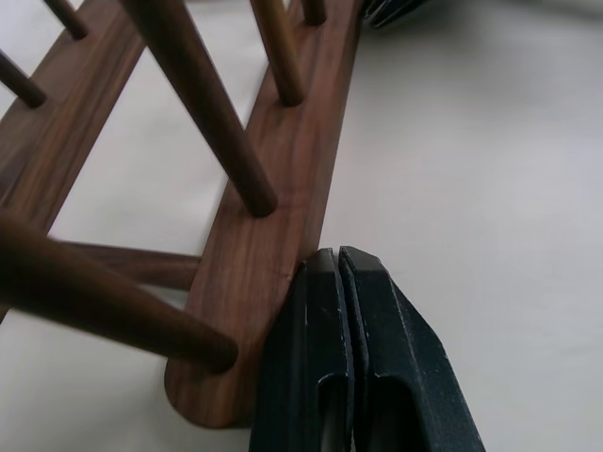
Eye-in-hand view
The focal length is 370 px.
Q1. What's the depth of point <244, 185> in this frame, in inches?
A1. 3.3 inches.

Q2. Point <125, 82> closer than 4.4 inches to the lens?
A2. No.

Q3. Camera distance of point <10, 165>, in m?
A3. 0.130 meters.

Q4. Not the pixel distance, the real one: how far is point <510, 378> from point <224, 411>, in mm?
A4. 63 millimeters.

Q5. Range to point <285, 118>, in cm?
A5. 10.9 centimeters.

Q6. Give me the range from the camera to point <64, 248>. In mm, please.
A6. 43 millimeters.

